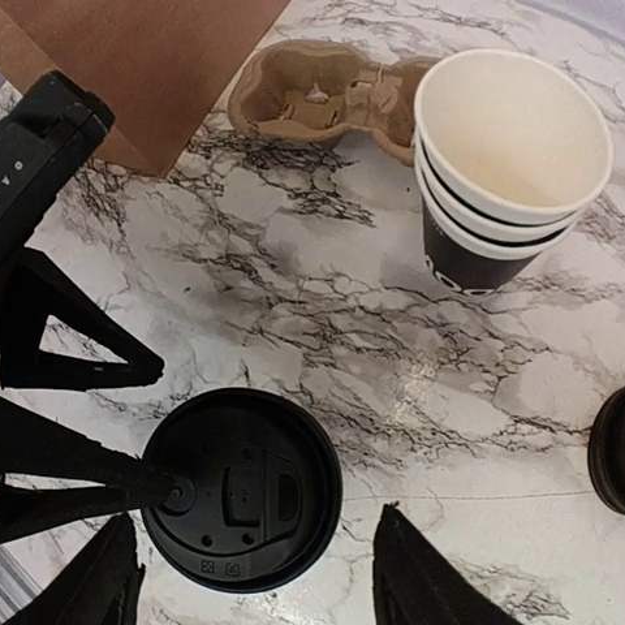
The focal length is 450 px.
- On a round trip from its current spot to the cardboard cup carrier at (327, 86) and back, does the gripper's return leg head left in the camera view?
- Yes.
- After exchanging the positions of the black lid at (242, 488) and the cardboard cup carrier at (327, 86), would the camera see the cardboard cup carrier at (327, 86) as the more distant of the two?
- No.
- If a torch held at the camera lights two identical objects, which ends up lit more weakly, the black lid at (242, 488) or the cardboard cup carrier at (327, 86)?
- The cardboard cup carrier.
